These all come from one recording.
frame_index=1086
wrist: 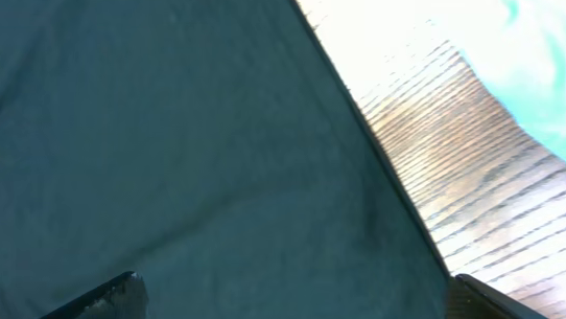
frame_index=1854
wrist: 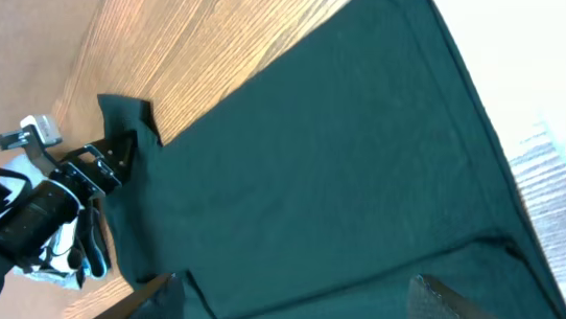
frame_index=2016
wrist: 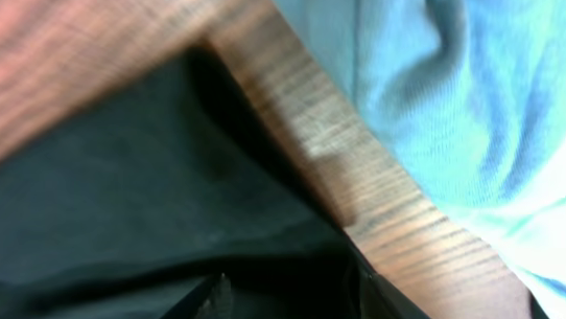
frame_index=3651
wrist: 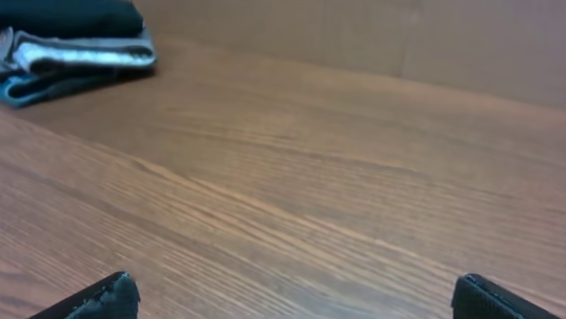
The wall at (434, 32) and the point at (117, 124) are 50.2 centimeters apart.
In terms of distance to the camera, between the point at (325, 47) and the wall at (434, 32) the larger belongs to the point at (325, 47).
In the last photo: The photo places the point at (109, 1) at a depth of 58.7 centimeters.
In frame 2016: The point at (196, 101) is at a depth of 11.7 centimeters.
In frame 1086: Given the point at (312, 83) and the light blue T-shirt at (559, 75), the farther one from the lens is the point at (312, 83).
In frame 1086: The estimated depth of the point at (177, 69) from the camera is 26.5 centimeters.
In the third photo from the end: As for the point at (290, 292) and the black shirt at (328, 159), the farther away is the point at (290, 292).
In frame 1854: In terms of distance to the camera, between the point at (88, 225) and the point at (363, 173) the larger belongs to the point at (88, 225).
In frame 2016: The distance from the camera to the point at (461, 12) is 7.8 centimeters.
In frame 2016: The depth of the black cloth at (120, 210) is 15.4 centimeters.
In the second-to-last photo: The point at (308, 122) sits 12.0 centimeters from the camera.
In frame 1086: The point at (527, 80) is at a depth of 15.6 centimeters.
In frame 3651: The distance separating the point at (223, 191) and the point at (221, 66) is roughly 34.8 centimeters.
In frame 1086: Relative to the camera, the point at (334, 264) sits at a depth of 25.7 centimeters.
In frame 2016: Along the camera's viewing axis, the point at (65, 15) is 10.1 centimeters out.
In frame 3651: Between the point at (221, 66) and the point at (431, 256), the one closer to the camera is the point at (431, 256).
